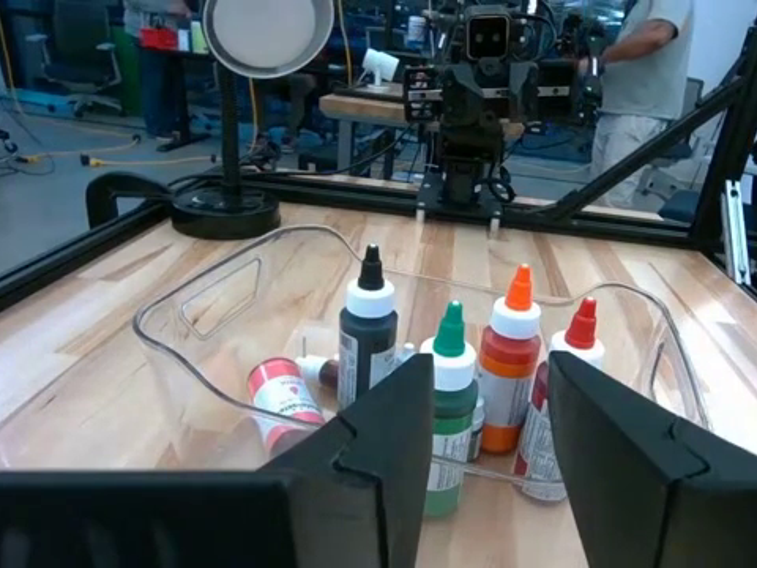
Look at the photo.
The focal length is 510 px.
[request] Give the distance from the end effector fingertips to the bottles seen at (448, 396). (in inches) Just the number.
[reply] 5.5
